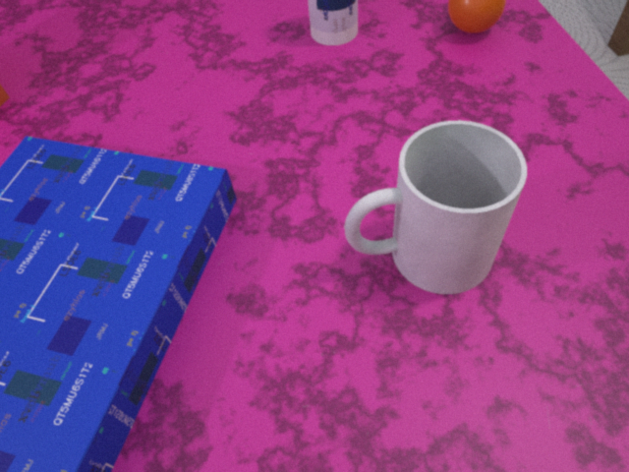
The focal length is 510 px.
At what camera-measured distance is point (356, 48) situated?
0.53 m

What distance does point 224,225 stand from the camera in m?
0.41

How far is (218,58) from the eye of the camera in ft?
1.78

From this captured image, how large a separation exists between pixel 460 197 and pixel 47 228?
1.008 feet

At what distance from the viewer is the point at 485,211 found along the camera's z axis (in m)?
0.28

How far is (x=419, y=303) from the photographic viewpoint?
359mm

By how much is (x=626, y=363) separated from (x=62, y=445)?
13.62 inches

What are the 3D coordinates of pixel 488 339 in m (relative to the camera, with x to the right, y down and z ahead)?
(0.118, 0.070, 0.339)

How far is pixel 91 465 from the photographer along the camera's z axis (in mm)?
289

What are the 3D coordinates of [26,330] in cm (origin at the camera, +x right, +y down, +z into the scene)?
(-18.5, 6.1, 32.8)

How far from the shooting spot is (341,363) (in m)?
0.34

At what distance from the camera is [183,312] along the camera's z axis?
36.7 centimetres

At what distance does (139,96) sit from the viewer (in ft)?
1.69

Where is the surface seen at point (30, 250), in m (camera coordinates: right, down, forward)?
(-0.202, 0.010, 0.365)

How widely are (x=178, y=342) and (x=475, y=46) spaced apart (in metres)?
0.41
